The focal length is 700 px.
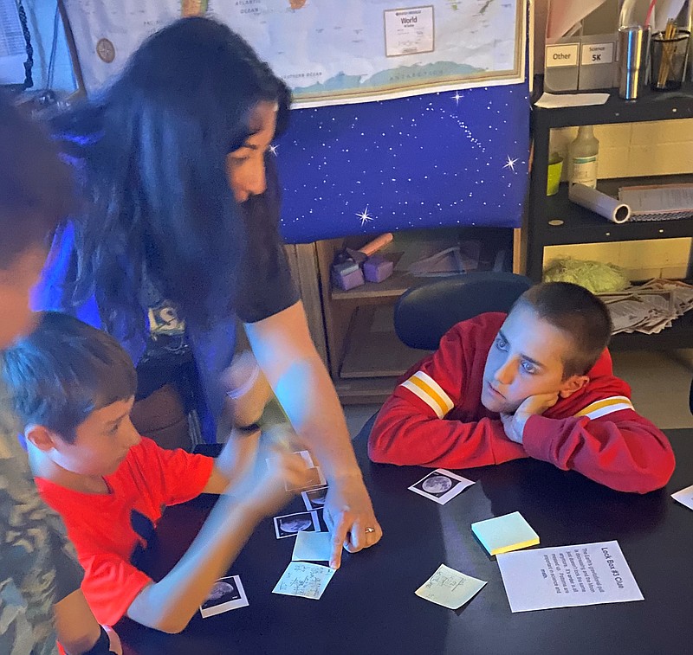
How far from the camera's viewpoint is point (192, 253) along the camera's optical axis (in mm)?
819

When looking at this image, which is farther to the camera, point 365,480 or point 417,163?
point 417,163

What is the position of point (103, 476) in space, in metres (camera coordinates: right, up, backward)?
(-0.24, -0.15, -0.69)

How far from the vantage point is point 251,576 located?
109cm

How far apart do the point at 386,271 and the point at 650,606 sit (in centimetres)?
164

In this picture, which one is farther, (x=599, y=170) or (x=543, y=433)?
(x=599, y=170)

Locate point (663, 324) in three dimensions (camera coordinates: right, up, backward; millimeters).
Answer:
(1126, 12, -2502)

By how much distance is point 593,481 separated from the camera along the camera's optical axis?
123cm

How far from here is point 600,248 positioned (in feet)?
9.17

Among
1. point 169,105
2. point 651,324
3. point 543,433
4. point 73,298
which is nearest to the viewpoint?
point 73,298

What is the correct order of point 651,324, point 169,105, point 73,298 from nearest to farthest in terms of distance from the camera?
point 73,298
point 169,105
point 651,324

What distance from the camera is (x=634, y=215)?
2303mm

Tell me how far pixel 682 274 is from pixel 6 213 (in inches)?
111

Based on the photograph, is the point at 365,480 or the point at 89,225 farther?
the point at 365,480

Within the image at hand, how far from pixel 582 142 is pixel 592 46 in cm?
34

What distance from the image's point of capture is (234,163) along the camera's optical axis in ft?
2.88

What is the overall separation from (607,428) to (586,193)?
135cm

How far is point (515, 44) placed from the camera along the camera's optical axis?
1.88 m

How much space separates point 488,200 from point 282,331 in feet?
4.12

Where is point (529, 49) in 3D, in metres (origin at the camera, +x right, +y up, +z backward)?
(0.51, 0.78, -1.97)

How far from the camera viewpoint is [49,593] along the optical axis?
60cm

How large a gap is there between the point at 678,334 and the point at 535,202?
0.74 meters

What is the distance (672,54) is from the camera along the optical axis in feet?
6.98
